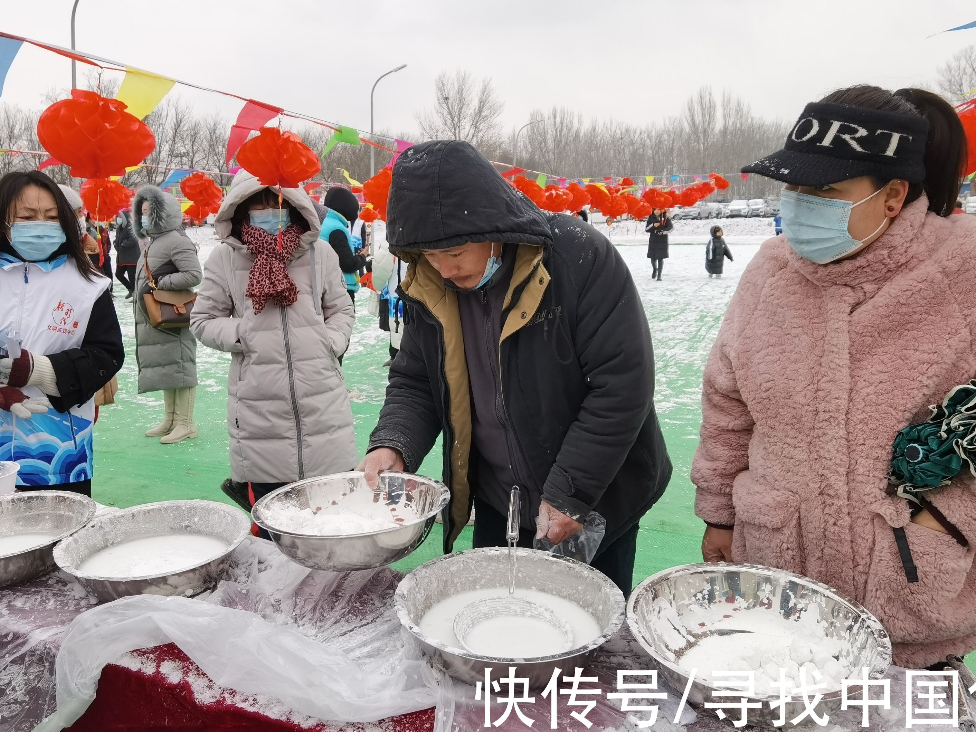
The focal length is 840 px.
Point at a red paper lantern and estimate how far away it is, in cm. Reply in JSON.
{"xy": [93, 135], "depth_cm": 223.6}
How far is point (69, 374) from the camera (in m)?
1.745
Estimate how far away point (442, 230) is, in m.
1.222
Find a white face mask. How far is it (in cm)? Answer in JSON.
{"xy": [820, 226], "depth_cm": 118.4}
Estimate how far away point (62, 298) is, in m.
1.814
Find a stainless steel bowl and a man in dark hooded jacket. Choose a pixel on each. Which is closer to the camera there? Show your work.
Stainless steel bowl: at (739, 594), depth ≈ 112.4 cm
Man in dark hooded jacket: at (519, 361), depth ≈ 132.7 cm
Comparison: 112.4 < 132.7
Answer: stainless steel bowl
